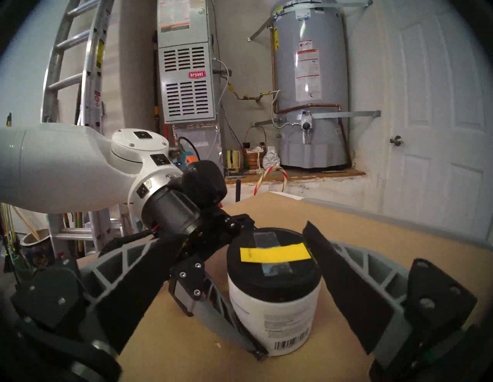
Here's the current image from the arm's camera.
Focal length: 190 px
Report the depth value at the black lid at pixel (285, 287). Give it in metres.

0.102 metres

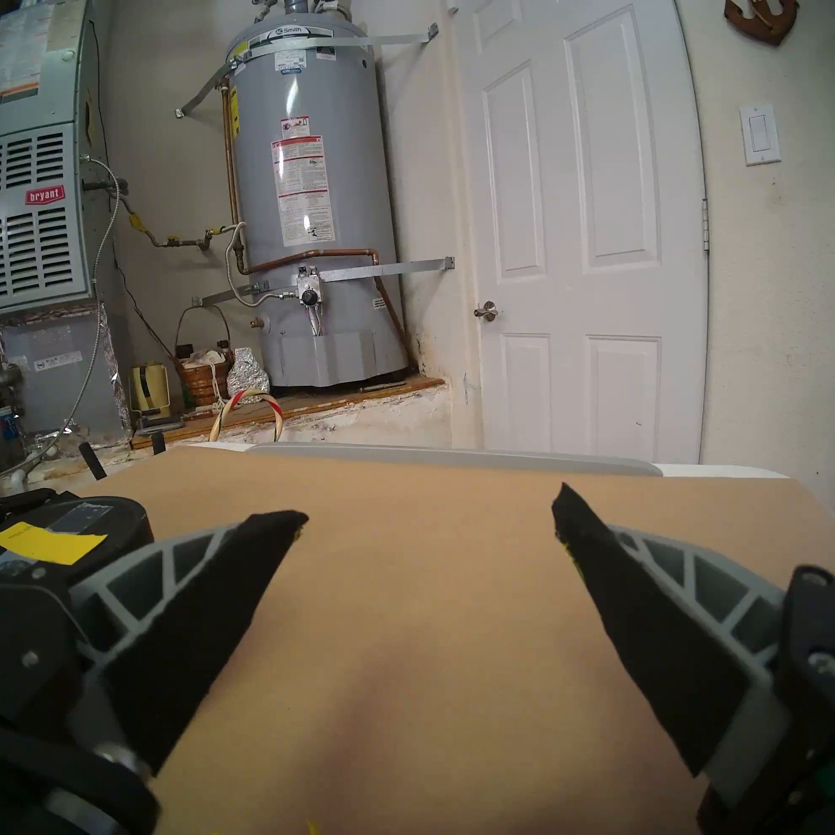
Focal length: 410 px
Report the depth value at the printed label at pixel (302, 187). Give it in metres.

1.395 metres

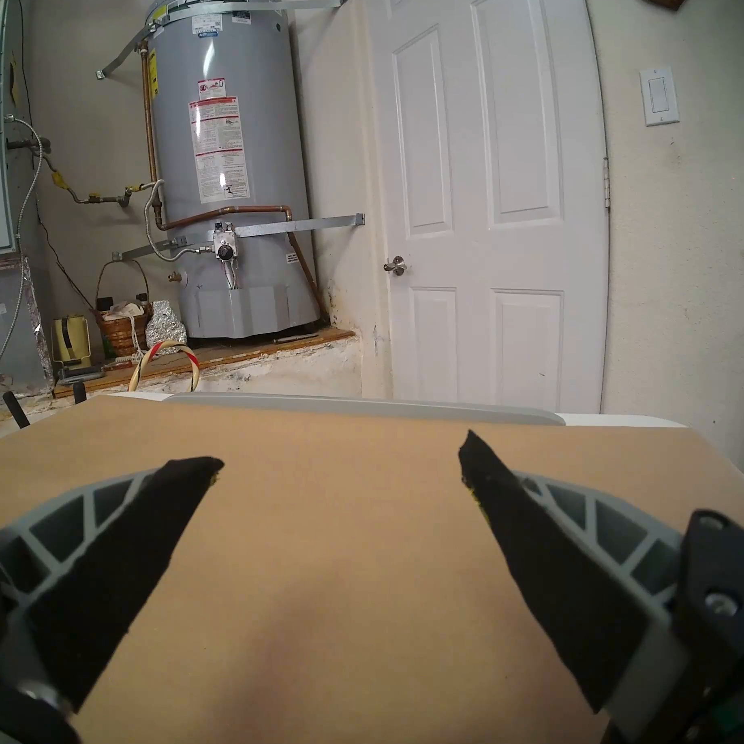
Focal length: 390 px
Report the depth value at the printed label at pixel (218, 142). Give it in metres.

1.394 metres

